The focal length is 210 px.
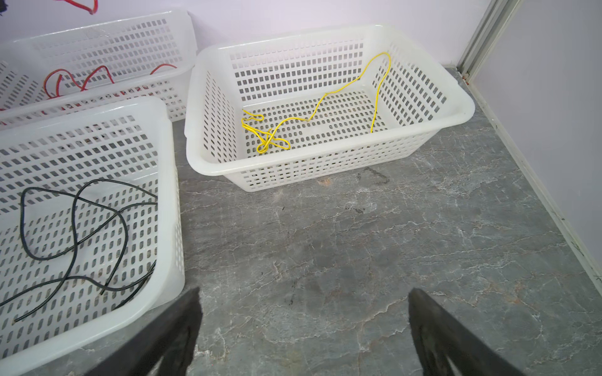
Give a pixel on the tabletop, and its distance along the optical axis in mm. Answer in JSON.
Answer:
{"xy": [358, 243], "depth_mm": 276}

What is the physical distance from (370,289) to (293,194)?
0.506 ft

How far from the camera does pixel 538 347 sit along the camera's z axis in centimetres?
21.4

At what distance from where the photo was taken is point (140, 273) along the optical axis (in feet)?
0.86

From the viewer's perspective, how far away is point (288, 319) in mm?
234

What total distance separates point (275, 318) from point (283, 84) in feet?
1.21

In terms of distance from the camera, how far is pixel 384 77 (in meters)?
0.38

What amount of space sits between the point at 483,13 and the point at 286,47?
0.43 meters

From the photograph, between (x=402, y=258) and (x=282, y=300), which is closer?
(x=282, y=300)

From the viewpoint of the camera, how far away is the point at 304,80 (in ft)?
1.37

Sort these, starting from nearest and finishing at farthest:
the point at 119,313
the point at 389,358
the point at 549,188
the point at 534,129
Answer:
the point at 119,313, the point at 389,358, the point at 549,188, the point at 534,129

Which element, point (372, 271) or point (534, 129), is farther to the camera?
point (534, 129)

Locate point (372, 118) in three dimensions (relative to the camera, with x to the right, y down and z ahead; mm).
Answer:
(126, -108, 391)

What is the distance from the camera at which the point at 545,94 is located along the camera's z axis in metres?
0.36

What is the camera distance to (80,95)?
290 mm

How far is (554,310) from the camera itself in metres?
0.23

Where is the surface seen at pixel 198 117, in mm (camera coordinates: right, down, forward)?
(-131, -73, 261)

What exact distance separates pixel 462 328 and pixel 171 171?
0.24 metres
